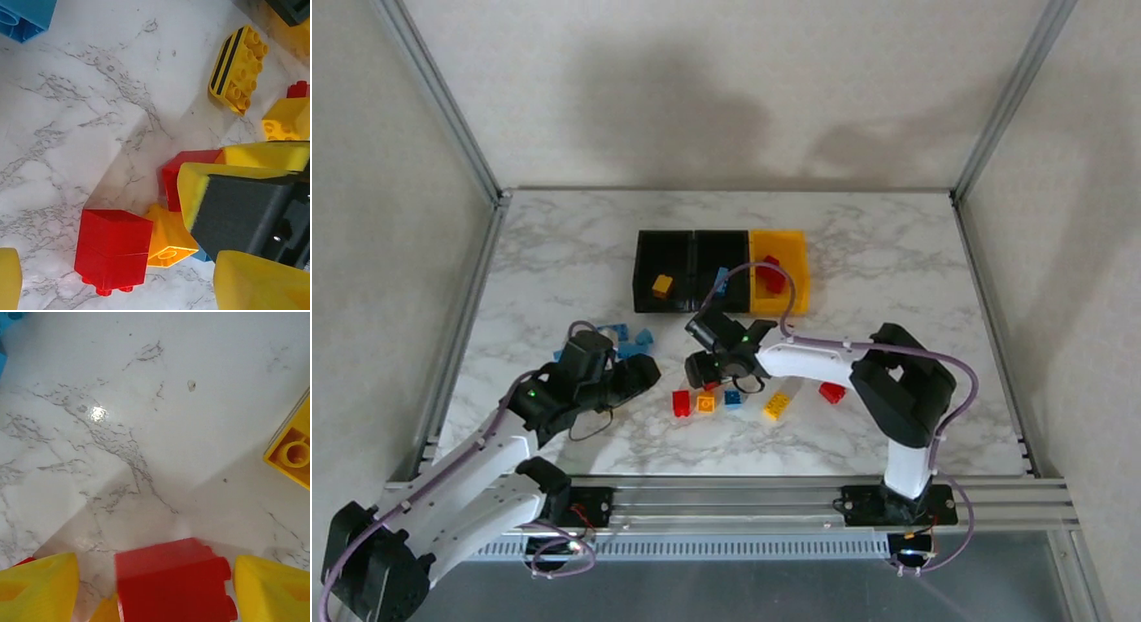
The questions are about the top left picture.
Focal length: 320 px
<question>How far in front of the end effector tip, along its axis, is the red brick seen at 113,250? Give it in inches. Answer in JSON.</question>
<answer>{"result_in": 2.3}</answer>
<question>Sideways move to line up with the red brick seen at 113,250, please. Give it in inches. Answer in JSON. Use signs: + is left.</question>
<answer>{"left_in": 0.1}</answer>
